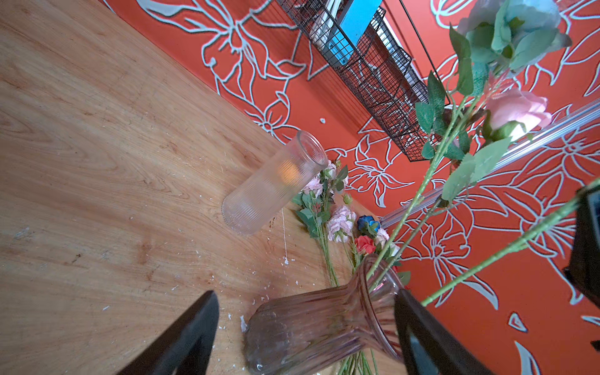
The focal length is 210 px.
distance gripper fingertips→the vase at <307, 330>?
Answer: 18.8 cm
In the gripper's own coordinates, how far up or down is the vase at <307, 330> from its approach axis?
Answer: 16.8 cm down
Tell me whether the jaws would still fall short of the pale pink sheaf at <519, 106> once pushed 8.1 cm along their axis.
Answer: yes
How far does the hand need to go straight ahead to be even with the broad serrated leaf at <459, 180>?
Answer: 14.2 cm
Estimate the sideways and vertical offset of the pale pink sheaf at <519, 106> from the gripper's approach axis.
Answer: 24.5 cm right and 5.2 cm up
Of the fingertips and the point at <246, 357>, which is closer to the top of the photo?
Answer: the fingertips
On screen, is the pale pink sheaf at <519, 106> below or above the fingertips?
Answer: above
